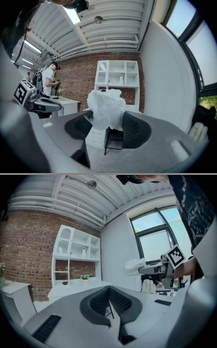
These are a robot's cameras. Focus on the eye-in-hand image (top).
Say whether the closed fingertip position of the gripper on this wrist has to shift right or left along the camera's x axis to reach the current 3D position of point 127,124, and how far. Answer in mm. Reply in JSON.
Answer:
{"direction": "right", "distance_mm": 39}

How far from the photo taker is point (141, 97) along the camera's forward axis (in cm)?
123.0

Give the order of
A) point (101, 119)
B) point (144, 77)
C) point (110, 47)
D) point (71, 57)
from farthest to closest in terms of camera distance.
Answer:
point (71, 57)
point (110, 47)
point (144, 77)
point (101, 119)

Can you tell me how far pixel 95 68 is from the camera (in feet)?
5.267

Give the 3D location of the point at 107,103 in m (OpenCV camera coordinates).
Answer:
(-0.001, 0.029, 0.079)

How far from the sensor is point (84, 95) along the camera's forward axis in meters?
1.496

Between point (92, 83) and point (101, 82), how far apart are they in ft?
1.641

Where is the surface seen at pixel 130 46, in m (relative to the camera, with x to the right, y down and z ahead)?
(0.675, -1.172, 1.249)

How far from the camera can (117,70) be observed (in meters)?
1.376

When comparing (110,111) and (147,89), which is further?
(147,89)

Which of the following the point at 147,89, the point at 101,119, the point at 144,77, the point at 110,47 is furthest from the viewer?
the point at 110,47

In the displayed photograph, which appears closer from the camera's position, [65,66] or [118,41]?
[118,41]

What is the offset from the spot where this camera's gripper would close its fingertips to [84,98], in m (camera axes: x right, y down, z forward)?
(-0.714, 0.359, 1.369)

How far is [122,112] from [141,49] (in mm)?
2041

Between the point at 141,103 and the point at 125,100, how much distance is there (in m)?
0.461

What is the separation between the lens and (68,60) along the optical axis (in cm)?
197.2

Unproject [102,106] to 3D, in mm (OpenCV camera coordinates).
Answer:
(-8, 34, 78)

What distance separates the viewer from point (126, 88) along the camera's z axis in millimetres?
1337

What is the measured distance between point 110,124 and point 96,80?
1.131 metres

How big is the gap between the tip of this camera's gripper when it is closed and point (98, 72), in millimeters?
1175

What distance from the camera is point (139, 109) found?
1176mm

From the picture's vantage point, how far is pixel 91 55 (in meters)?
1.753

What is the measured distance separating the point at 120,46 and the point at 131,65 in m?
0.714

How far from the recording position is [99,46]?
4.616 ft

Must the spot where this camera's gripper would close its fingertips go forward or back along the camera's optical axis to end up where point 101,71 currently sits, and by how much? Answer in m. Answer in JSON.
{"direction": "forward", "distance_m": 1.083}

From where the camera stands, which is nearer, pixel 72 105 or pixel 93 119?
pixel 93 119

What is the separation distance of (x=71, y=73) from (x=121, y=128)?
2.306 meters
